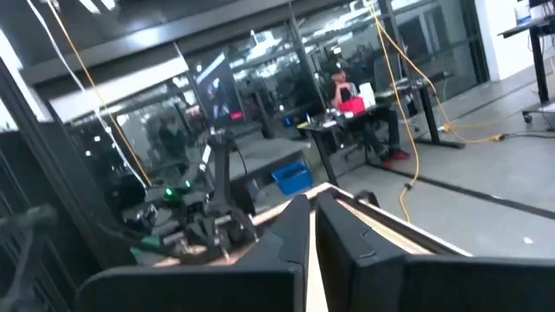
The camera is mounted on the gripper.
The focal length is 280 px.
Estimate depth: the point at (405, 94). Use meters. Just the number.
2.513
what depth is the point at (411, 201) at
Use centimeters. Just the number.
243.8
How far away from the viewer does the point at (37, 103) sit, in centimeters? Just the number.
291.8
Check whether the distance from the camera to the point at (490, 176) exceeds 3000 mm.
Nope
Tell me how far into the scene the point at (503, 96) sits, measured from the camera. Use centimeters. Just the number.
367.3
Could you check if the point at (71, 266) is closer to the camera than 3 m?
Yep
